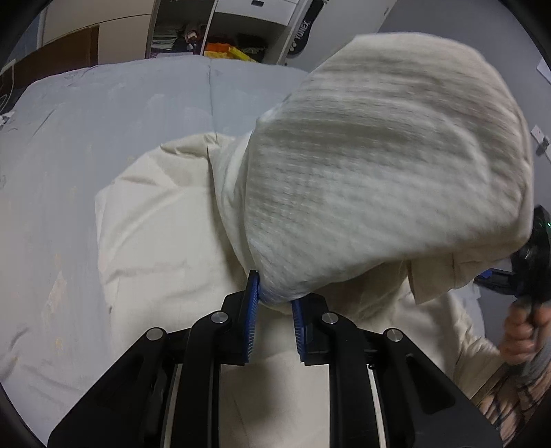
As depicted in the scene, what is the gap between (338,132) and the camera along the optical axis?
8.2 cm

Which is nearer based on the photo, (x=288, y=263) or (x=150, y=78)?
(x=288, y=263)

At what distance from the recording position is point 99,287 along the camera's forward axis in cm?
13.3

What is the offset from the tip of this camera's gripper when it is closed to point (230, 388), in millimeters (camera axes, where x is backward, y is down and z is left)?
(-11, 107, 39)

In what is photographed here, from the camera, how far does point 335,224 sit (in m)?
0.083

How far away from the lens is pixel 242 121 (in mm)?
401

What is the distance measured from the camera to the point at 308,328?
76 mm

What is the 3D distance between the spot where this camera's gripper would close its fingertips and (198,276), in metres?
0.091

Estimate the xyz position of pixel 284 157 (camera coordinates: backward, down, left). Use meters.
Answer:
(-0.105, -0.035, -0.005)

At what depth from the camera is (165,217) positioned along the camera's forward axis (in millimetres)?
199

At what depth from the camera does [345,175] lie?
0.269 feet

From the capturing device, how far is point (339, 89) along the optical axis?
8.2 centimetres

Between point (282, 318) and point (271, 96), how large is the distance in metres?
0.551

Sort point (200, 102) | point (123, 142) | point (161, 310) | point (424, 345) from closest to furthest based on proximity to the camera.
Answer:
point (161, 310), point (424, 345), point (123, 142), point (200, 102)

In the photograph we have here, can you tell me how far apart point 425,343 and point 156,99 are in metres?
0.698

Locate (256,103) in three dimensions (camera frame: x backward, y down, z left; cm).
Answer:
(-46.5, -30.4, 4.8)

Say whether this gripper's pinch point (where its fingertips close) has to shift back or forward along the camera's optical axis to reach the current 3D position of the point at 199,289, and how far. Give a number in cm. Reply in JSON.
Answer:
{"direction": "forward", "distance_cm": 5.0}

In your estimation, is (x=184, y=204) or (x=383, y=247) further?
(x=184, y=204)

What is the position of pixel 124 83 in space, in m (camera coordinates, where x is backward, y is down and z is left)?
(-0.373, -0.393, 0.419)

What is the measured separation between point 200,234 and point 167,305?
0.078m

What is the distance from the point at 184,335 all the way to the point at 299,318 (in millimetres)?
48

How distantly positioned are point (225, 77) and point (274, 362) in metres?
0.687

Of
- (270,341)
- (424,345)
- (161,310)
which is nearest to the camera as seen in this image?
(161,310)

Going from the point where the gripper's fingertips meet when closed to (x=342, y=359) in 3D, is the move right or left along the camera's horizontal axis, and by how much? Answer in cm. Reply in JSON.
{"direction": "right", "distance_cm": 2.1}

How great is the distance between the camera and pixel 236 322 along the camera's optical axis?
77mm

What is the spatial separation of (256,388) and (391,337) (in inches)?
5.82
